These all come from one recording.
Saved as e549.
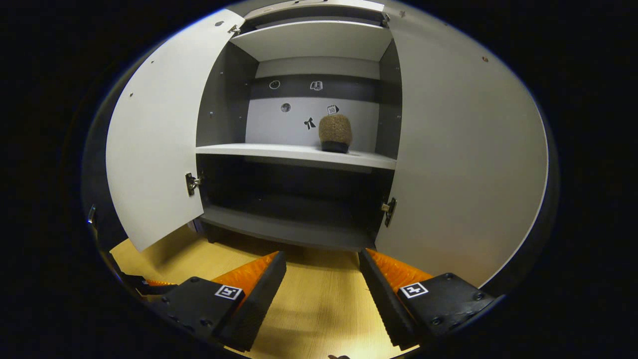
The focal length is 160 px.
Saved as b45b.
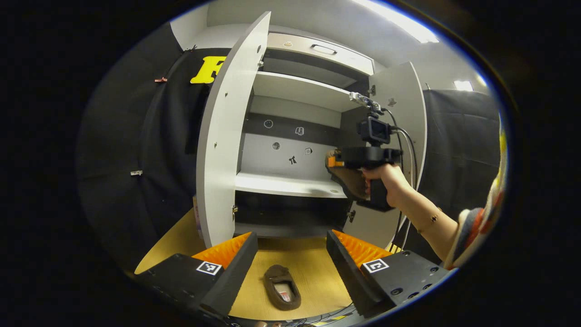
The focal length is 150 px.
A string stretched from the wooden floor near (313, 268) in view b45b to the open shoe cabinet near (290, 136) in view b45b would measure 0.690 meters.
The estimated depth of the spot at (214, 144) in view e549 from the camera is 0.391 meters.
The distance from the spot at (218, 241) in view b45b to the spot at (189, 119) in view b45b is 0.866 meters.
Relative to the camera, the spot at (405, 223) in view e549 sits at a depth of 0.202 meters.
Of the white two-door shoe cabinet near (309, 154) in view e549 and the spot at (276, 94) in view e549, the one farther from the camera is the spot at (276, 94) in view e549.
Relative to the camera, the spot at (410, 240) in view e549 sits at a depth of 0.177 meters.
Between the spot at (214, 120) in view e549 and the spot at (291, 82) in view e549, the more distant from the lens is the spot at (291, 82) in view e549.
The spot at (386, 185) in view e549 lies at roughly 0.314 meters from the camera.
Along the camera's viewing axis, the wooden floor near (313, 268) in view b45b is 0.427 meters out.
